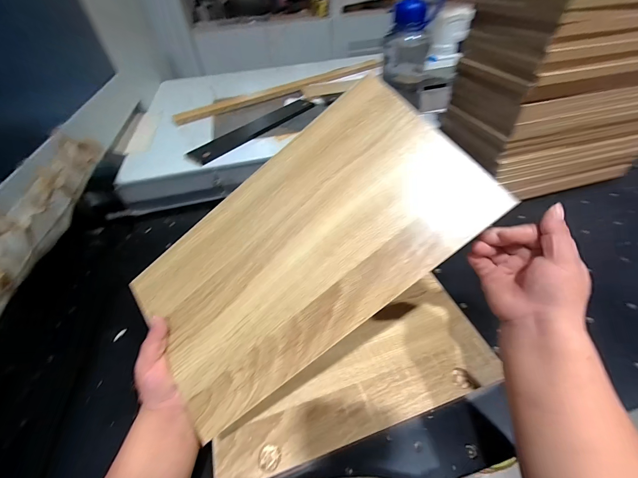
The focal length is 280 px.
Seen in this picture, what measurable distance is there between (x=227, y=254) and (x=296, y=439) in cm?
22.2

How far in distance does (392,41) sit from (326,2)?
2026mm

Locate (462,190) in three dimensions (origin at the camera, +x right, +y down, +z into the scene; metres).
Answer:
(0.126, -0.042, 0.241)

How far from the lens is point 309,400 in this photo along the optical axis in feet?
1.118

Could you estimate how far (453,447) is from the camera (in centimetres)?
32.7

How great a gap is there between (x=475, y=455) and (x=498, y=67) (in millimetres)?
578

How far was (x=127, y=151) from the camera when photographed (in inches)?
26.05

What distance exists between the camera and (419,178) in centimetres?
25.7

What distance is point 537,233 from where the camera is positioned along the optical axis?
0.883 ft

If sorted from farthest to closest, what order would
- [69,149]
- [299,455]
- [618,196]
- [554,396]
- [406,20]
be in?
[618,196], [406,20], [69,149], [299,455], [554,396]

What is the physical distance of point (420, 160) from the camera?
0.260 meters

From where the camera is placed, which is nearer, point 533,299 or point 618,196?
point 533,299

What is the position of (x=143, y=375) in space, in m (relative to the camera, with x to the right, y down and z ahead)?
(-0.181, 0.140, 0.285)

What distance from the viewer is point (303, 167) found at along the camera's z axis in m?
0.294

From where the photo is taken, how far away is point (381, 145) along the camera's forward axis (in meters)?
0.276

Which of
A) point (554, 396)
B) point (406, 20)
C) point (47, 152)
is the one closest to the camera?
point (554, 396)

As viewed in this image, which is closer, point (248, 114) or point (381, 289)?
point (381, 289)

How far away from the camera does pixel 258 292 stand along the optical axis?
0.285 m

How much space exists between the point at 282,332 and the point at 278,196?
140 millimetres

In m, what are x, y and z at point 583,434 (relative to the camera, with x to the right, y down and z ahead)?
(0.208, 0.154, 0.217)

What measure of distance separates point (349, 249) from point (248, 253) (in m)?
0.108

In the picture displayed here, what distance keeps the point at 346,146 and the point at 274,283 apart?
160mm

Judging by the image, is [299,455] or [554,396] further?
[299,455]
